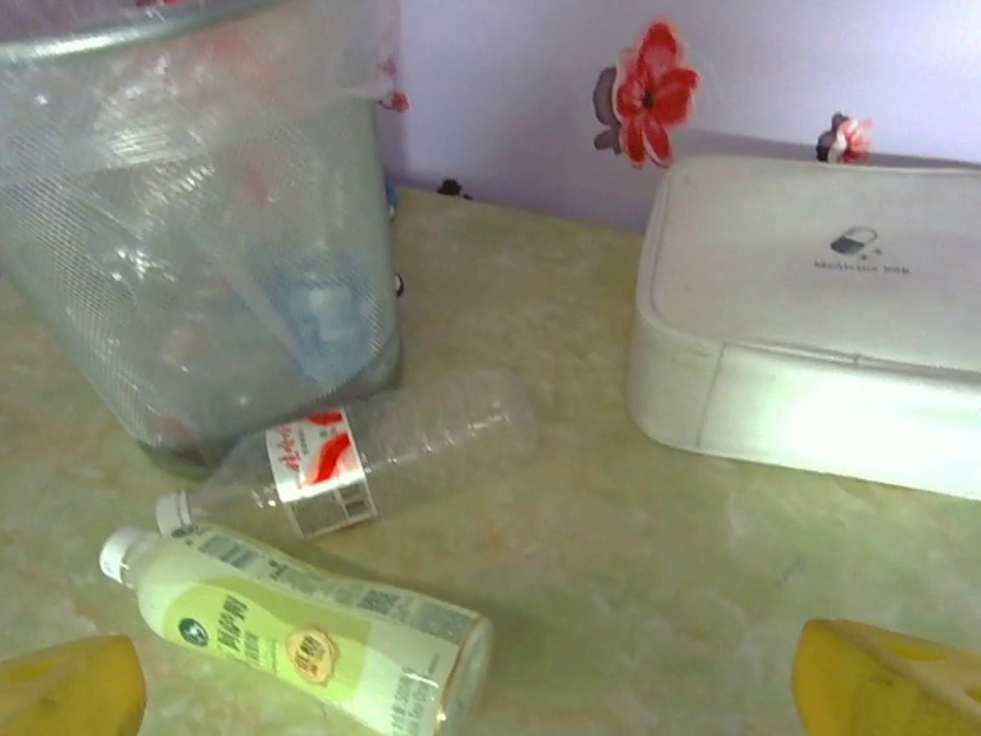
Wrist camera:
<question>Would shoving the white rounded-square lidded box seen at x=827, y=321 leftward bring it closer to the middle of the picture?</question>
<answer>Yes</answer>
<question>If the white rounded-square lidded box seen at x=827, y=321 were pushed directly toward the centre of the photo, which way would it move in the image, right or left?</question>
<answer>Left</answer>
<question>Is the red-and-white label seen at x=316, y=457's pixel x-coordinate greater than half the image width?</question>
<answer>No</answer>
